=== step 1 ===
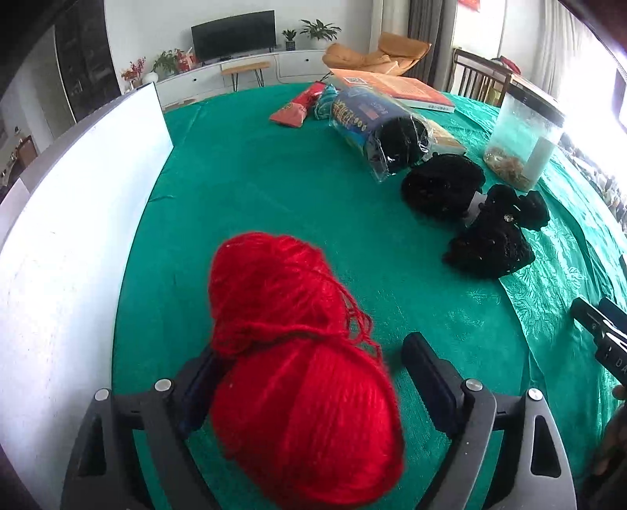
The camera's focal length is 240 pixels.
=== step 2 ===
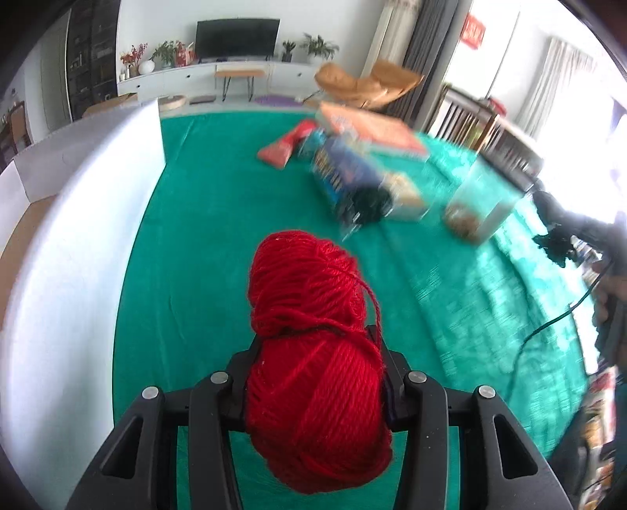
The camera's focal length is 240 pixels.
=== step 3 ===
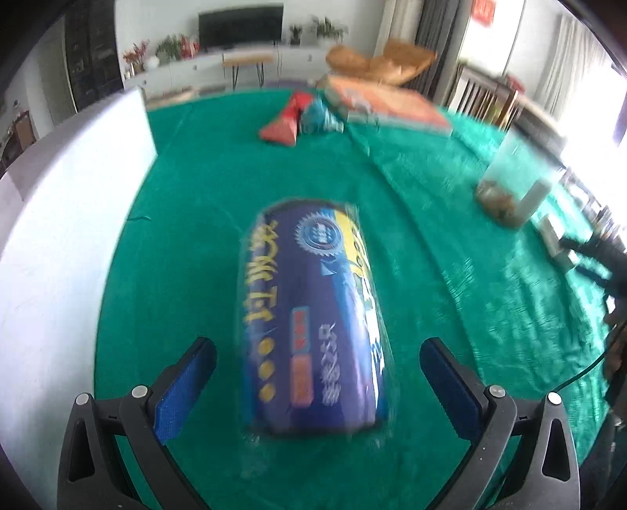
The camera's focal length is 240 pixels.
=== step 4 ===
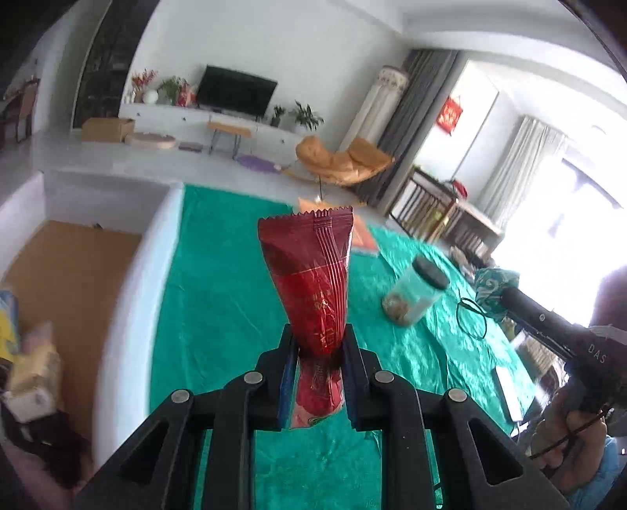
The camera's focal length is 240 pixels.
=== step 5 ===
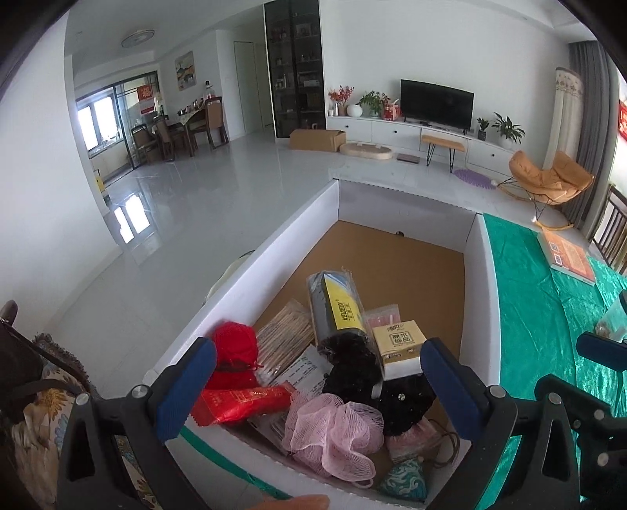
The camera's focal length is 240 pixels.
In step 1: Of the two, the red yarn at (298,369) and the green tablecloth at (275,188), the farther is the green tablecloth.
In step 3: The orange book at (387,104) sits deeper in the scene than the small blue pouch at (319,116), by 72 millimetres.
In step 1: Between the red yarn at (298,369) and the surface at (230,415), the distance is 28 millimetres.
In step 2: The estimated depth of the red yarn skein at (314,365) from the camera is 72 millimetres.
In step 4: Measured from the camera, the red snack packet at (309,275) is 89 millimetres away.
